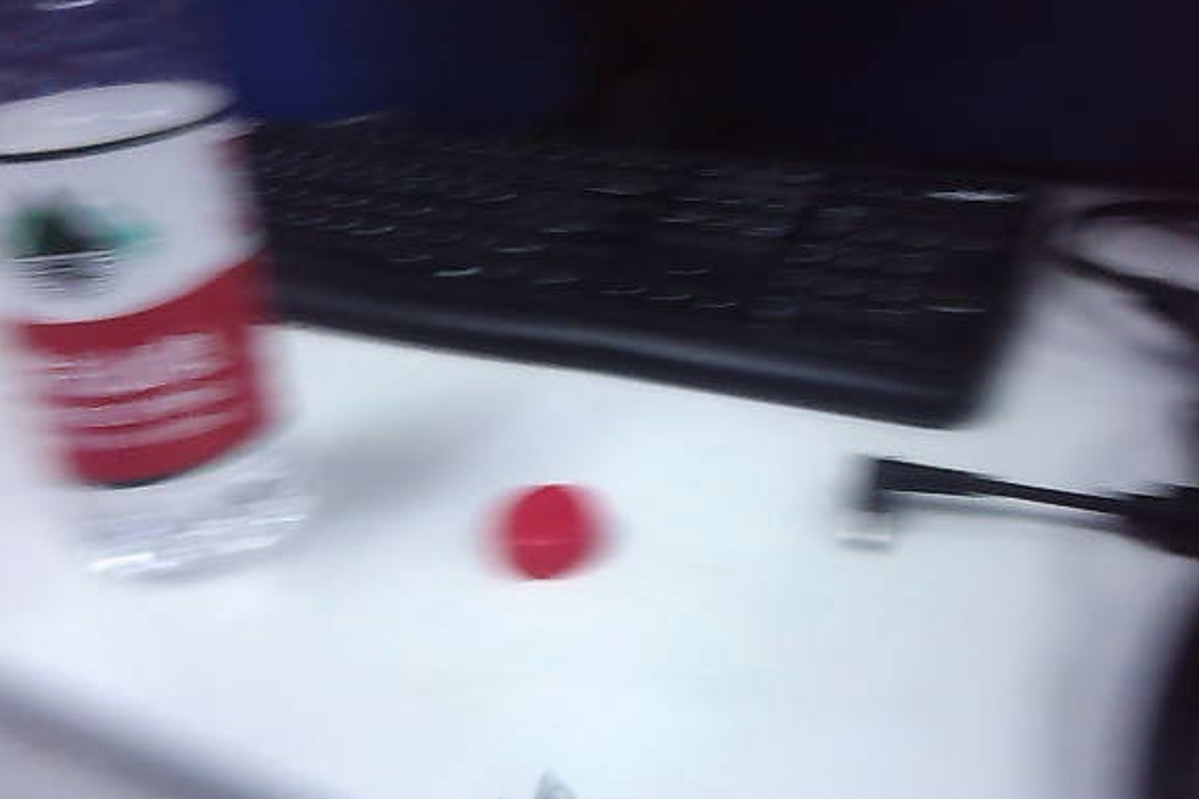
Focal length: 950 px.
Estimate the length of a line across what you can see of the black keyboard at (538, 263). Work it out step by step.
True span ≈ 31.8 cm
Opposite edges: (272, 240), (1012, 306)
Span in the image = sqrt((1012 - 272)^2 + (306 - 240)^2) = 743 px
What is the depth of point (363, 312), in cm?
40.0
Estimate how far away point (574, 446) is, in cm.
32.5
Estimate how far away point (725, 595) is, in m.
0.260
